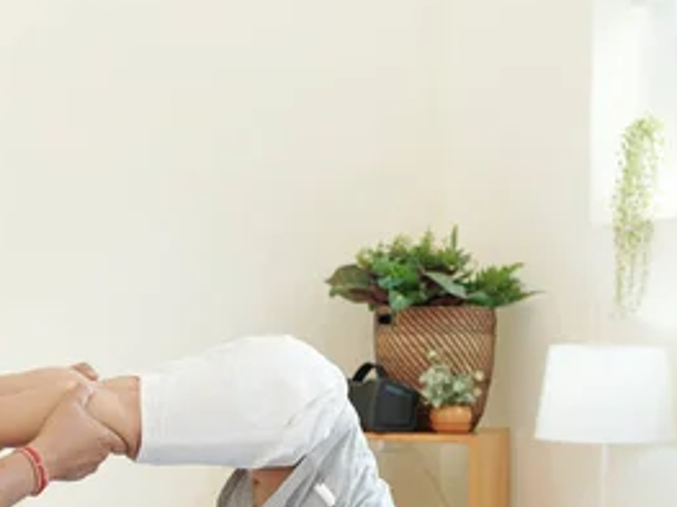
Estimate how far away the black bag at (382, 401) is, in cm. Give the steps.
Edge pixels: (349, 398), (421, 398)
Physical span ≈ 21.6 cm
Span in the image = 421 - 349 = 72 px
Focal length ≈ 1530 px
Depth = focal length * physical span / span in the image = 1530 * 21.6 / 72 = 459.0 cm
